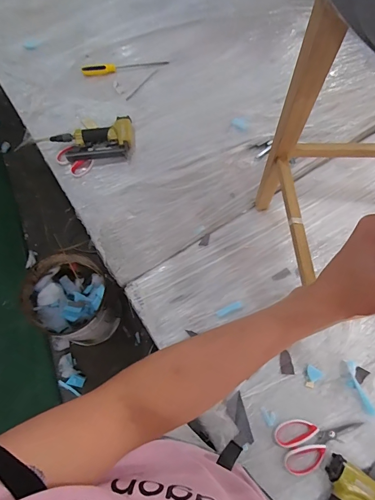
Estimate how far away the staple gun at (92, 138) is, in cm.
103.4
